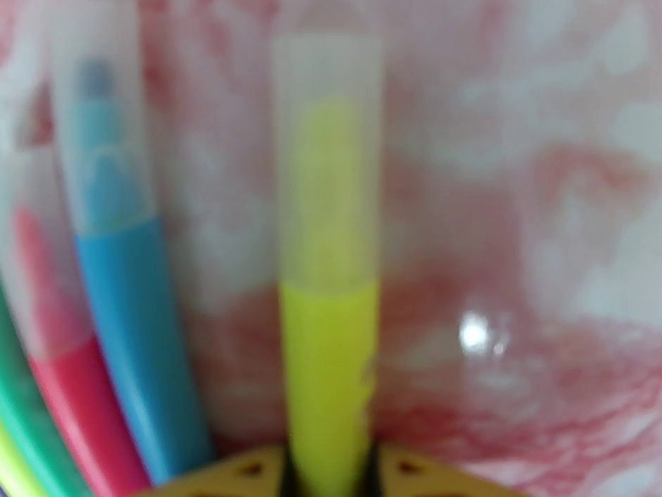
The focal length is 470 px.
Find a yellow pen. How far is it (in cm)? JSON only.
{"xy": [327, 62], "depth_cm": 6.5}
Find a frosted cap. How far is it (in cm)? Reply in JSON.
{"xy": [21, 194], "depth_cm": 7.1}
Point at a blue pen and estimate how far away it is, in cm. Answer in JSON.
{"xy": [96, 59], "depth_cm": 6.6}
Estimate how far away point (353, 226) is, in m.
0.066
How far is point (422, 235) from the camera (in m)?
0.077
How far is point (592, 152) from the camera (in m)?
0.072
